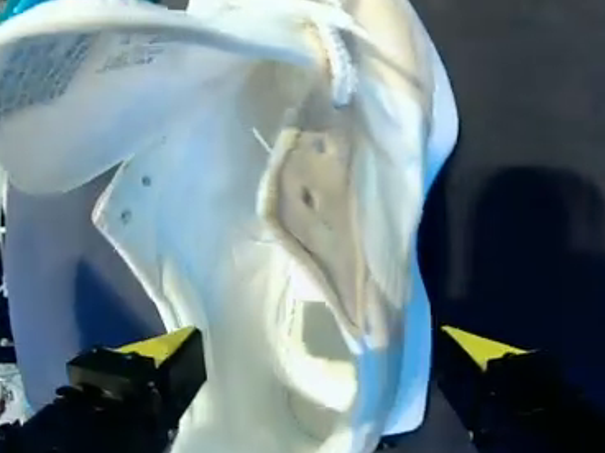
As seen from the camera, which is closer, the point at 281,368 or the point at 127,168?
the point at 127,168

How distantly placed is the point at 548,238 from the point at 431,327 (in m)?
0.073

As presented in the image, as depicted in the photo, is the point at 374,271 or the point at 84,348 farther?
the point at 84,348

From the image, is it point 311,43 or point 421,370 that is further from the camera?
point 421,370

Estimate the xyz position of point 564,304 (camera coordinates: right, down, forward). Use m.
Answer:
(0.126, 0.040, 0.130)

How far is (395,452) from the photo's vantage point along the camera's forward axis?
0.168 metres

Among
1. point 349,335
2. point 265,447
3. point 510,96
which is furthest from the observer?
point 510,96

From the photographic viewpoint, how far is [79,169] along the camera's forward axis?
0.084 metres

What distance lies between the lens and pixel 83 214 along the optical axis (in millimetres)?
336

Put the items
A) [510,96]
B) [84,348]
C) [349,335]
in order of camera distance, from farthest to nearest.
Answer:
1. [84,348]
2. [510,96]
3. [349,335]

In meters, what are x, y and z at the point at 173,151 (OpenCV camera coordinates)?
(-0.044, -0.025, 0.108)

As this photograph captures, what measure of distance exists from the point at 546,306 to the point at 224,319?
15.0 centimetres

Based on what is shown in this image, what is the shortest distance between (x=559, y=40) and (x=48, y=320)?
651mm

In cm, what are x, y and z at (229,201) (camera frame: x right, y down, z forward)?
(-2.8, -1.0, 13.1)

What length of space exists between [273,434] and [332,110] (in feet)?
0.403

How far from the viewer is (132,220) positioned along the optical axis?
4.29 inches

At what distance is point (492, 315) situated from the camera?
5.83 inches

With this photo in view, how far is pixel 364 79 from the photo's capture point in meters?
0.113

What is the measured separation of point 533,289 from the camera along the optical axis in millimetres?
138

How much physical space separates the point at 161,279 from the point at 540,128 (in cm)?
18.2

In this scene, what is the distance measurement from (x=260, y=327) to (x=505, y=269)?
0.118 meters

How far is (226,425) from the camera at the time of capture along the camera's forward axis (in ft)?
0.391

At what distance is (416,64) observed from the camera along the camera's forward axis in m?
0.125
